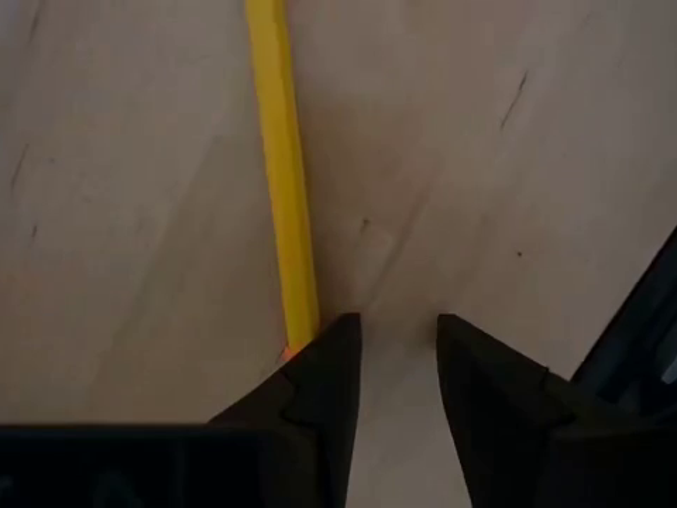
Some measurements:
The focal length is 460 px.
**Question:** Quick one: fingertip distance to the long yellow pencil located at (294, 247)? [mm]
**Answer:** 37 mm

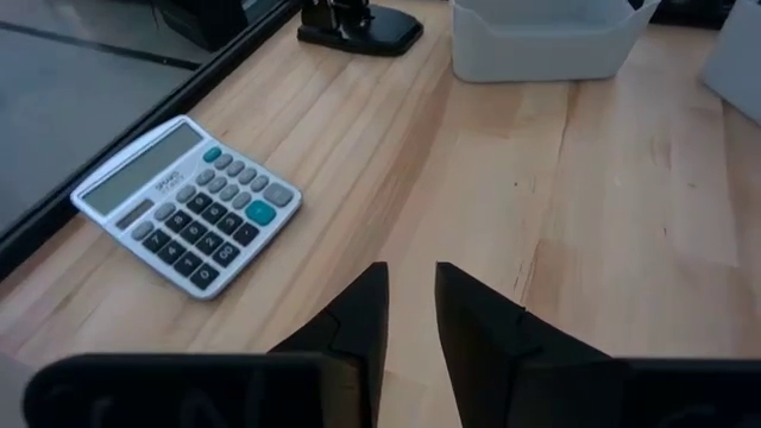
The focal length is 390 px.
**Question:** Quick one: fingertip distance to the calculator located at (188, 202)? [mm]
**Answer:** 267 mm

